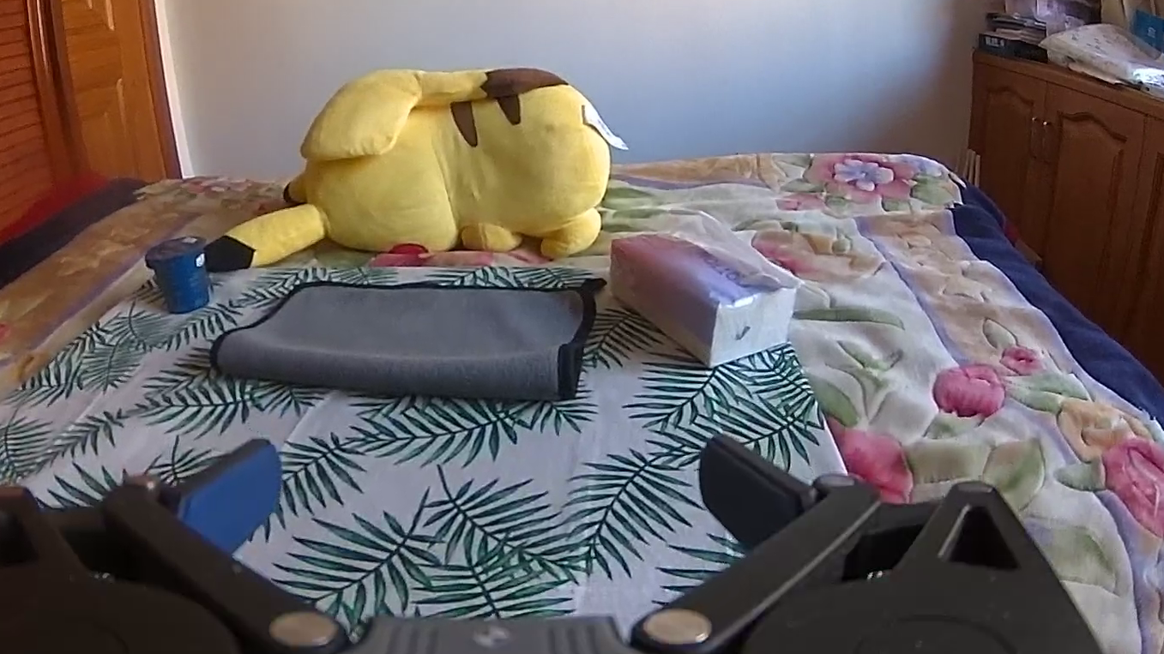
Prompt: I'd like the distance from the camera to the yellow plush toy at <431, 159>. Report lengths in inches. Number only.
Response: 28.5

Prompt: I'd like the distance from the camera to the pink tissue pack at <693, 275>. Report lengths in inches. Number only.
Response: 18.3

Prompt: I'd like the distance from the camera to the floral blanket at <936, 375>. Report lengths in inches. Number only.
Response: 17.2

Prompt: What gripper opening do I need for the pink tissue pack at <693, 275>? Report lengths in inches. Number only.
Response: 3.8

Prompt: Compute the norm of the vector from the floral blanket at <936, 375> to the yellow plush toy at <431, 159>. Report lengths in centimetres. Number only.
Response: 57.5

